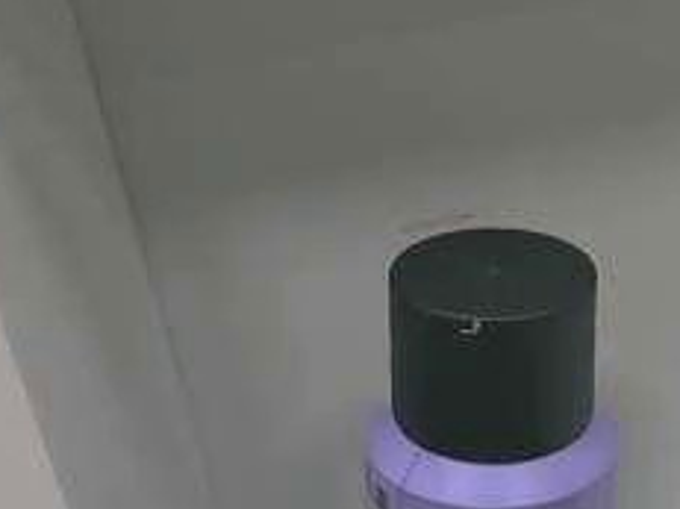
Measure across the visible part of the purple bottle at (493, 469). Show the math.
True size: about 4.1 cm
Edges: (369, 469), (613, 469)
Size in pixels = 613 - 369 = 244 px
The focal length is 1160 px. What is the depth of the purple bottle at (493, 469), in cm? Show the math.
Depth = focal length * true size / size in pixels = 1160 * 4.1 / 244 = 19.5 cm
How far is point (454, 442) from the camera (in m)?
0.19
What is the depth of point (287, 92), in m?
0.25
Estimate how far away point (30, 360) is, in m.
0.17
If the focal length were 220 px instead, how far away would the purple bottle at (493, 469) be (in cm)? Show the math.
Depth = focal length * true size / size in pixels = 220 * 4.1 / 244 = 3.7 cm
